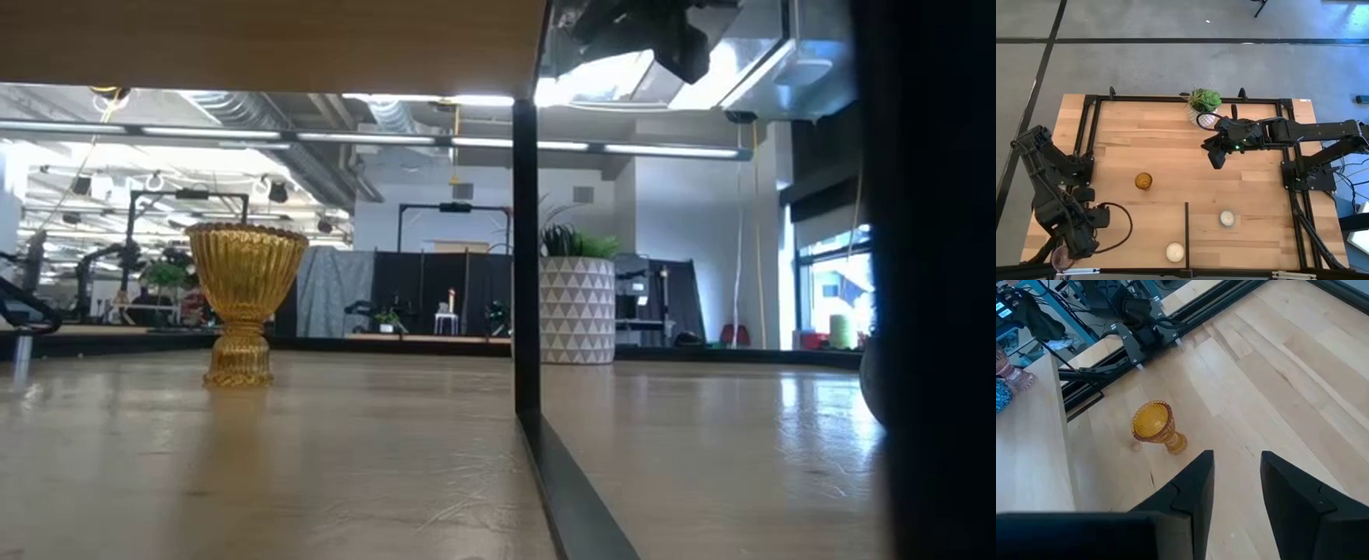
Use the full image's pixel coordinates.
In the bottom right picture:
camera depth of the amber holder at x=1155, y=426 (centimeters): 37.6
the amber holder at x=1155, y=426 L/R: left
